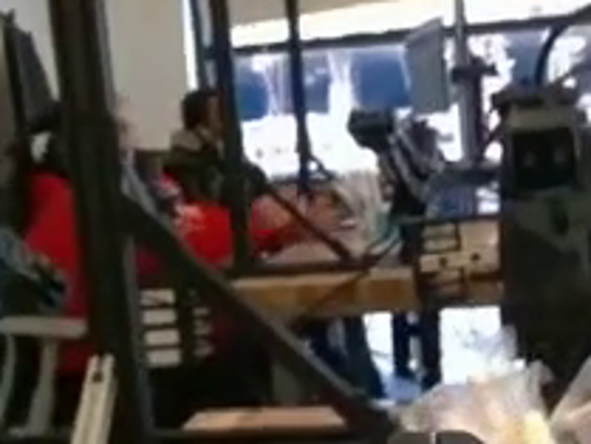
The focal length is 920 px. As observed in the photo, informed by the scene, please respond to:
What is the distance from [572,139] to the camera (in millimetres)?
563

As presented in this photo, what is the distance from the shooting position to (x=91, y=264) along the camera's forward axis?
0.75m

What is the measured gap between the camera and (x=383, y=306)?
1.72 meters

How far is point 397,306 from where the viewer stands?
1.71 metres

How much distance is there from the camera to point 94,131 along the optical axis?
2.402ft

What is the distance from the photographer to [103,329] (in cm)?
74.9

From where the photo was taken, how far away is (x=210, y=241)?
1971 millimetres

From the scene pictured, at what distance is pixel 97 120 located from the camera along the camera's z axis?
73.2cm
